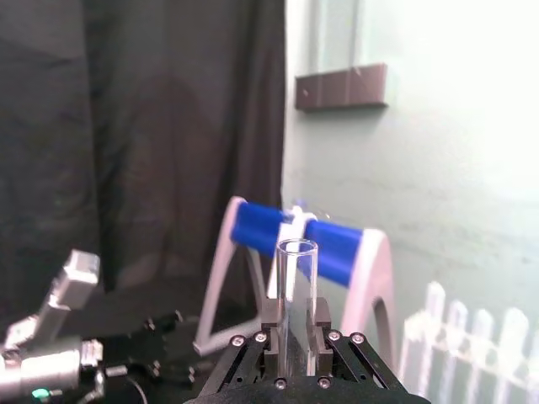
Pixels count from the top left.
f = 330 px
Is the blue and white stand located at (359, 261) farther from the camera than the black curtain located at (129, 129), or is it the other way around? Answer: The black curtain.
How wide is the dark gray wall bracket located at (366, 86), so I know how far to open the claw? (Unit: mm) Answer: 86 millimetres.
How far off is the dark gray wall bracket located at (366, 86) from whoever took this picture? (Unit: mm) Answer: 758 millimetres.
